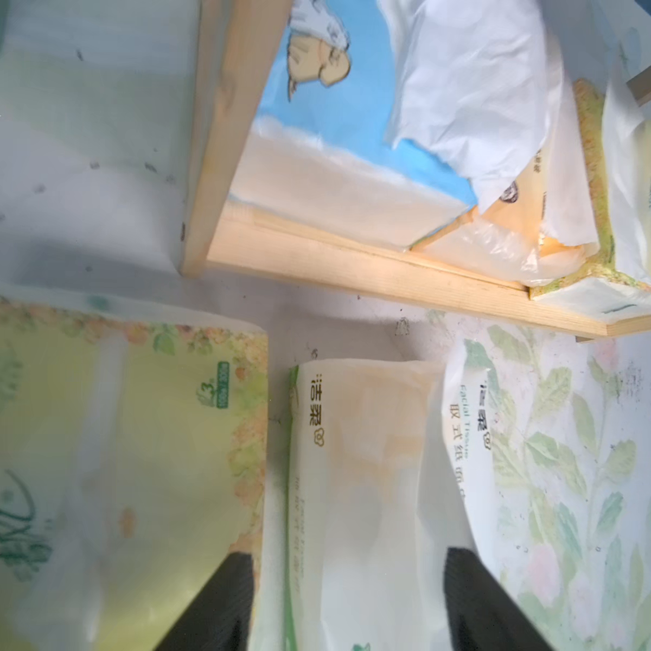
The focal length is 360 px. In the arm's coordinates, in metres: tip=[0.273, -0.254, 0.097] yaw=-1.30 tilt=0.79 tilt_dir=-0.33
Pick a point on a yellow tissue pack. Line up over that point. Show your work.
Yellow tissue pack: pixel (58, 500)
Going straight down, the gripper lands at: (256, 493)
Gap right in the picture: about -0.068 m
Gap up in the picture: about 0.012 m
Picture right, in the arm's axes = (cos(yaw), sin(yaw)) = (cos(-1.30), sin(-1.30)) = (0.267, -0.964)
Picture up, in the arm's axes = (-sin(yaw), cos(yaw)) = (0.964, 0.267)
Move = gap right * picture right + gap up * picture up = -0.068 * (0.267, -0.964) + 0.012 * (0.964, 0.267) = (-0.007, 0.069) m
New position = tip + move = (0.273, -0.254) + (-0.007, 0.069) = (0.266, -0.185) m
Distance to move = sqrt((-0.007)^2 + 0.069^2) = 0.069 m
Lined up to begin with (within 0.02 m)? 0.069 >= 0.02, so no
